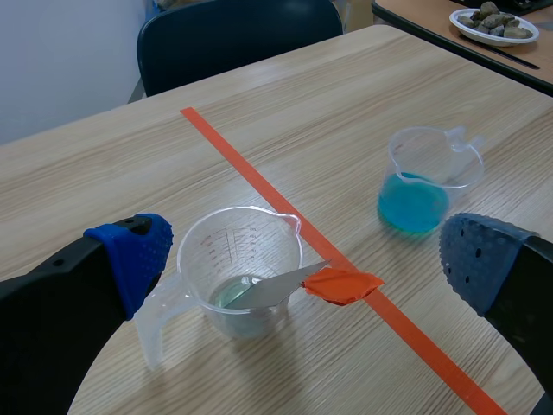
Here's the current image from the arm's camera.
pixel (225, 304) camera distance - 31 cm
camera range to the metal strip located at (276, 290) - 23 cm
d(the measuring cup located at (226, 252), the metal strip located at (276, 290)) - 9 cm
